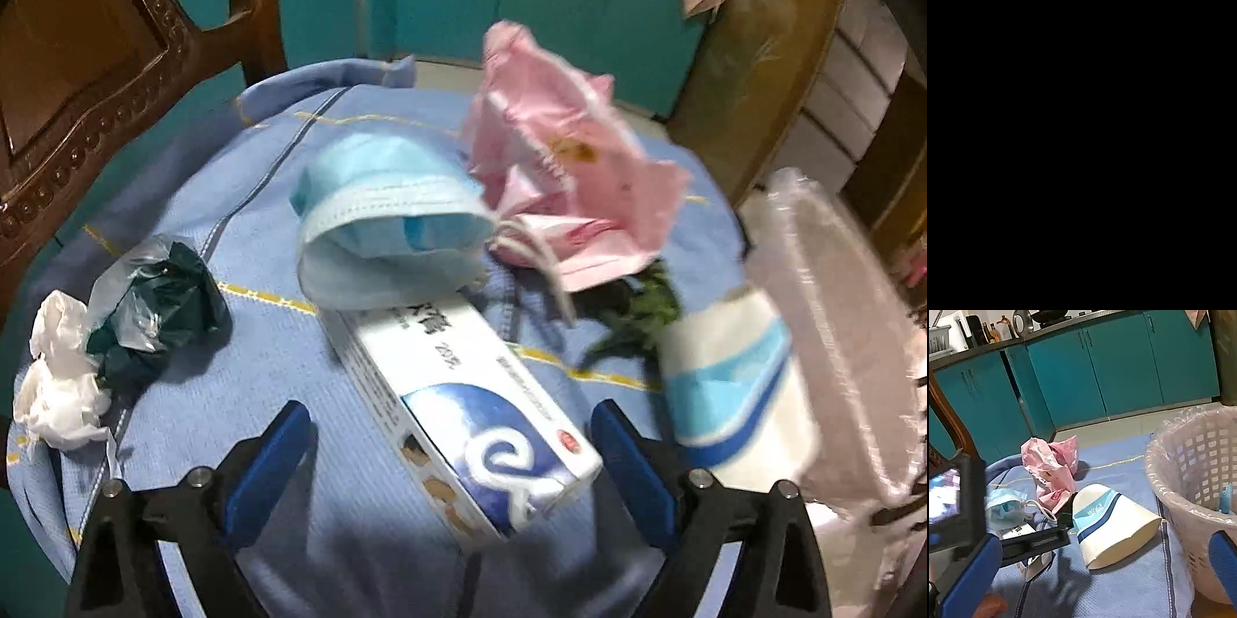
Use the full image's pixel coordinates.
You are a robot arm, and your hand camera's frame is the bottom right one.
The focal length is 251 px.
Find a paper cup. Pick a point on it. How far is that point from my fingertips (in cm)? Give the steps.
Where the fingertips would meet: at (1109, 532), depth: about 12.9 cm
Paper cup: at (1114, 525), depth: about 26.0 cm
Forward = object depth - fingertip depth = 26.0 - 12.9 = 13.1 cm
Right of the fingertips: about 0.7 cm
Down from the fingertips: about 2.9 cm
Distance = sqrt(forward^2 + right^2 + down^2) = sqrt(13.1^2 + 0.7^2 + 2.9^2) = 13.4 cm
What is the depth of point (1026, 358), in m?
1.595
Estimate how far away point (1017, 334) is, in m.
1.858
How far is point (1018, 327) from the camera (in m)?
1.863
